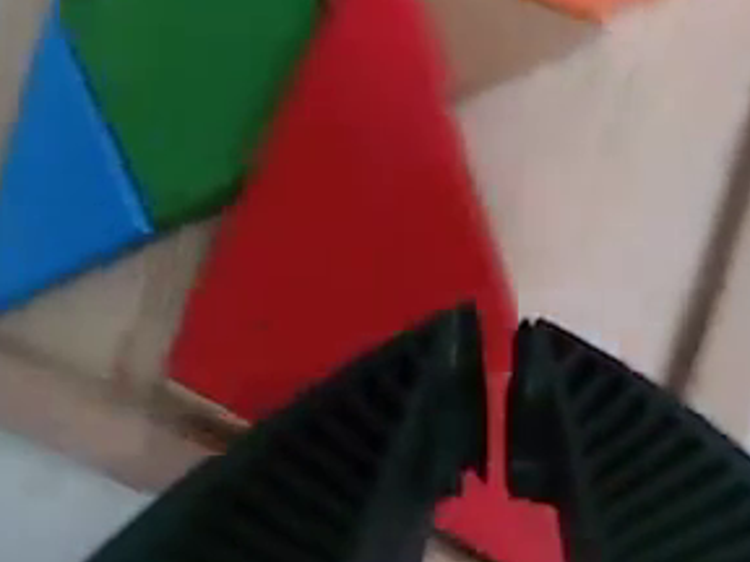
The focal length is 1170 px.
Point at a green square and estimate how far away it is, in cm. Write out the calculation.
Position in the image: (191, 40)
Edge pixels: (107, 119), (319, 13)
Size in the image = sqrt((319 - 107)^2 + (119 - 13)^2) = 237 px
True size: about 3.3 cm
Depth = focal length * true size / size in the image = 1170 * 3.3 / 237 = 16.3 cm
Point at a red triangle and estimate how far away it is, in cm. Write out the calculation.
Position in the image: (352, 235)
Edge pixels: (182, 320), (499, 257)
Size in the image = sqrt((499 - 182)^2 + (320 - 257)^2) = 323 px
True size: about 4.6 cm
Depth = focal length * true size / size in the image = 1170 * 4.6 / 323 = 16.7 cm
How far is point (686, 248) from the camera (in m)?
0.166
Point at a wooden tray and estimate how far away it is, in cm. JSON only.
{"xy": [660, 227], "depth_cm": 16.6}
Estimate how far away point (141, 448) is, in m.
0.170
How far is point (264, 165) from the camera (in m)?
0.162
